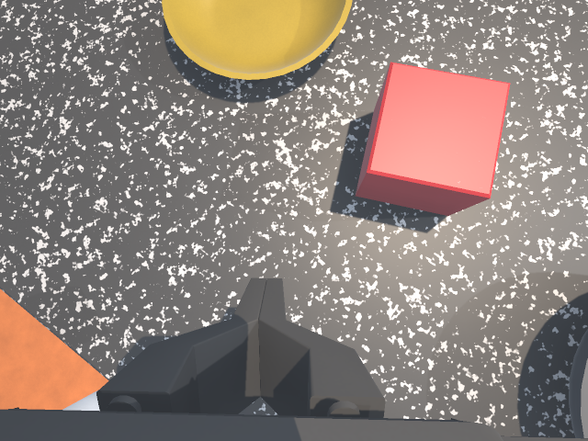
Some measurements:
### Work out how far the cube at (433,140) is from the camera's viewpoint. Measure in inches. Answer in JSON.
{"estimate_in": 5.2}

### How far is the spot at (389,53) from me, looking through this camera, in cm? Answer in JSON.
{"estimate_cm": 18.6}

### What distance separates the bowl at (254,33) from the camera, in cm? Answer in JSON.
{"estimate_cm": 18.8}

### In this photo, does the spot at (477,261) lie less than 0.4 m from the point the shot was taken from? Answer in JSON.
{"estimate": true}

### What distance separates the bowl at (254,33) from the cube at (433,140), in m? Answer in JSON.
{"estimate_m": 0.114}

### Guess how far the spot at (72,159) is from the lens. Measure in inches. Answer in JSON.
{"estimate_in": 7.5}

